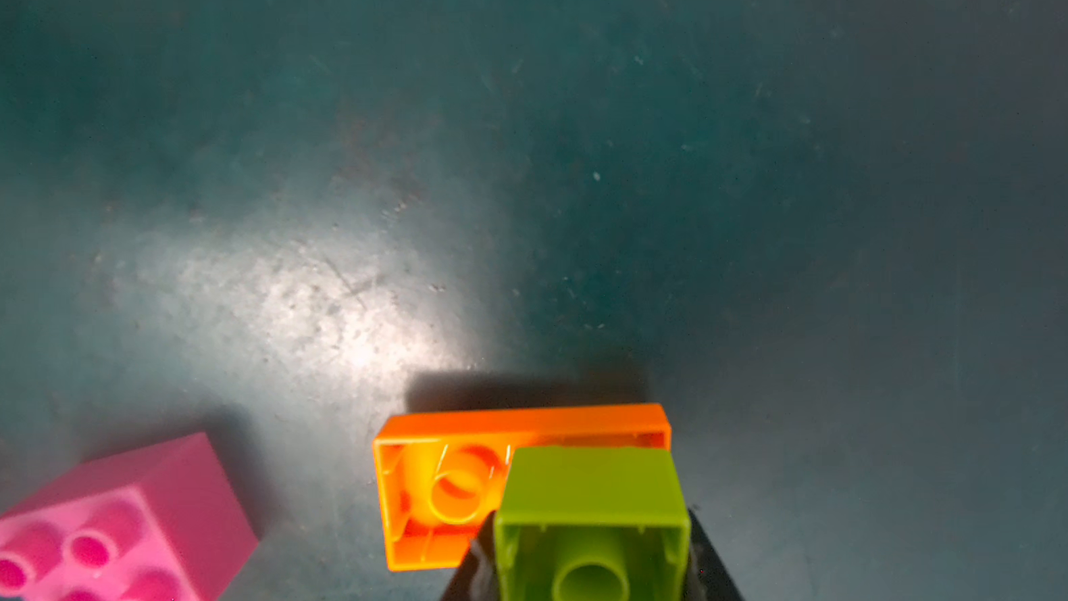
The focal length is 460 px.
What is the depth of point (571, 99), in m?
0.101
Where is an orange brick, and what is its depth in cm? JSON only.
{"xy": [443, 458], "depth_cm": 10.1}
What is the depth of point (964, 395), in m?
0.124
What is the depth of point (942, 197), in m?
0.112
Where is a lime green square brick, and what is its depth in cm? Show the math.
Location: (592, 519)
Endpoints: (497, 564), (686, 566)
Span in pixels = sqrt((686 - 497)**2 + (566 - 564)**2) = 189 px
True span ~ 3.2 cm
Distance from the camera = focal length * true span / span in pixels = 460 * 3.2 / 189 = 7.8 cm
